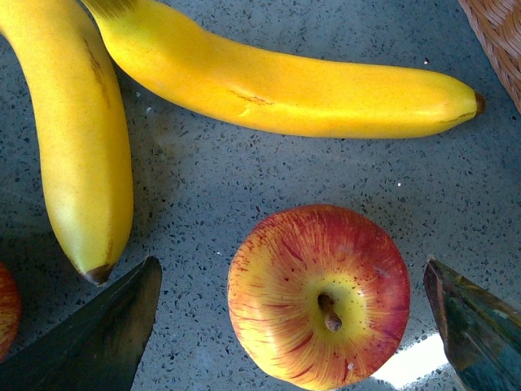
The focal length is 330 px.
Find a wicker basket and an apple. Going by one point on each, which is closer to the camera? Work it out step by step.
Wicker basket: at (494, 19), depth ~ 20.4 cm
Apple: at (319, 285), depth ~ 11.7 cm
Compare the depths: 11.7 < 20.4
Closer to the camera: apple
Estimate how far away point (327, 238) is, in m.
0.115
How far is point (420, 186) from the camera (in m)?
0.198
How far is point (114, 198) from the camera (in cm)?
14.4
